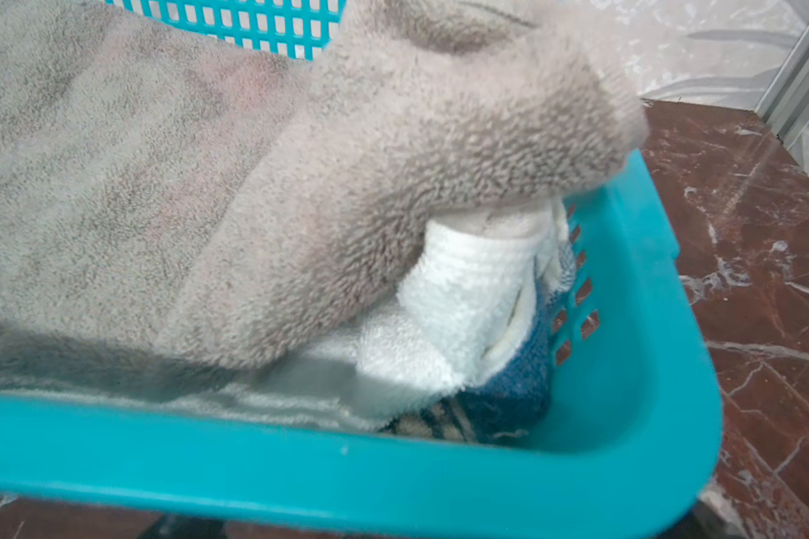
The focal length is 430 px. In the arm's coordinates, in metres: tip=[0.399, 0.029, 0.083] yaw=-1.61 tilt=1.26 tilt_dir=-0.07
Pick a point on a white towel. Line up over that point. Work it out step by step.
White towel: pixel (466, 297)
Where the gripper would land: (429, 503)
Error right in the image ~ 0.006 m
Error up in the image ~ 0.030 m
Image right, in the arm's axes = (cos(yaw), sin(yaw)) = (cos(-1.61), sin(-1.61)) = (-0.039, -0.999)
Image up, in the arm's axes = (-sin(yaw), cos(yaw)) = (0.999, -0.039)
Move = error right * image right + error up * image up = 0.006 * (-0.039, -0.999) + 0.030 * (0.999, -0.039) = (0.030, -0.007) m
New position = tip + move = (0.399, 0.029) + (0.030, -0.007) = (0.429, 0.022) m
Length of the move = sqrt(0.030**2 + (-0.007)**2) = 0.031 m
Lined up already (within 0.02 m)? 0.031 >= 0.02, so no
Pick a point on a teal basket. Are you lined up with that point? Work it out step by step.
Teal basket: pixel (301, 469)
Where the gripper would land: (429, 503)
Error right in the image ~ -0.023 m
Error up in the image ~ -0.005 m, after correcting for the viewing angle (in raw pixels, the point is above the landing spot)
Image right, in the arm's axes = (cos(yaw), sin(yaw)) = (cos(-1.61), sin(-1.61)) = (-0.039, -0.999)
Image up, in the arm's axes = (-sin(yaw), cos(yaw)) = (0.999, -0.039)
Move = error right * image right + error up * image up = -0.023 * (-0.039, -0.999) + (-0.005) * (0.999, -0.039) = (-0.004, 0.023) m
New position = tip + move = (0.399, 0.029) + (-0.004, 0.023) = (0.395, 0.052) m
Length of the move = sqrt((-0.004)**2 + 0.023**2) = 0.023 m
Lined up (within 0.02 m)? 0.023 >= 0.02, so no
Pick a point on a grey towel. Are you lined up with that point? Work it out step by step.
Grey towel: pixel (103, 137)
Where the gripper would land: (429, 503)
Error right in the image ~ -0.145 m
Error up in the image ~ 0.142 m
Image right, in the arm's axes = (cos(yaw), sin(yaw)) = (cos(-1.61), sin(-1.61)) = (-0.039, -0.999)
Image up, in the arm's axes = (-sin(yaw), cos(yaw)) = (0.999, -0.039)
Move = error right * image right + error up * image up = -0.145 * (-0.039, -0.999) + 0.142 * (0.999, -0.039) = (0.148, 0.139) m
New position = tip + move = (0.399, 0.029) + (0.148, 0.139) = (0.547, 0.168) m
Length of the move = sqrt(0.148**2 + 0.139**2) = 0.203 m
Lined up (within 0.02 m)? 0.203 >= 0.02, so no
